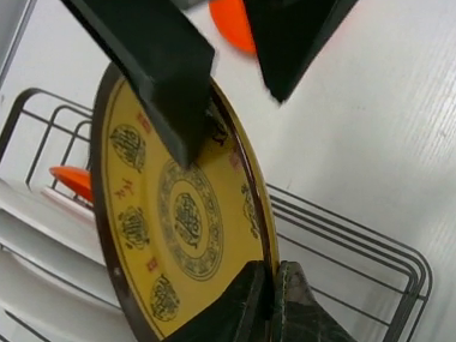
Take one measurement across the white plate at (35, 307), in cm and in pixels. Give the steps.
True span ≈ 2.8 cm
Edge pixels: (27, 323), (48, 284)
Span in the image = √((48 - 27)² + (323 - 284)²) = 44 px
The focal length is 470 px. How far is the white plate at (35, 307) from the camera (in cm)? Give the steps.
Distance = focal length × true span / span in the image = 470 × 2.8 / 44 = 29.9 cm
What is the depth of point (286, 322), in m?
0.09
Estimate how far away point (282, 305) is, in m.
0.10
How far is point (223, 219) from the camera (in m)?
0.18
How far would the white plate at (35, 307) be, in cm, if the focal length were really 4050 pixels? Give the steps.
Distance = focal length × true span / span in the image = 4050 × 2.8 / 44 = 257.7 cm
